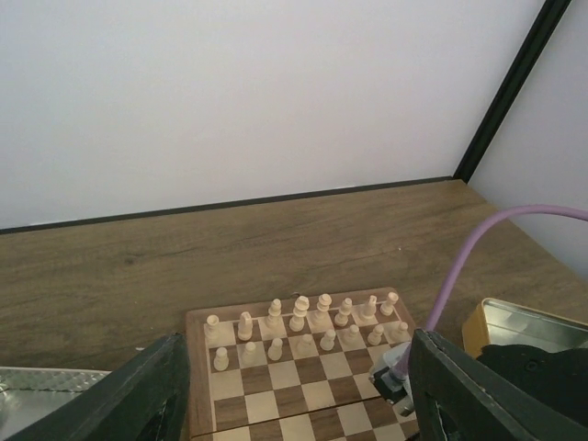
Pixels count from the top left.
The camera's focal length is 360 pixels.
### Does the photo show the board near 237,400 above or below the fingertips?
Below.

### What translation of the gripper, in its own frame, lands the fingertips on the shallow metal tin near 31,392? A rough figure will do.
268 mm left; 233 mm down; 181 mm forward.

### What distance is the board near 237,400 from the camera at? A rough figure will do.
364 mm.

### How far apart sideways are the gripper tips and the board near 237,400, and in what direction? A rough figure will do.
62 mm left.

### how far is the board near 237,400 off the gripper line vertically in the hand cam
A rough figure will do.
244 mm down.

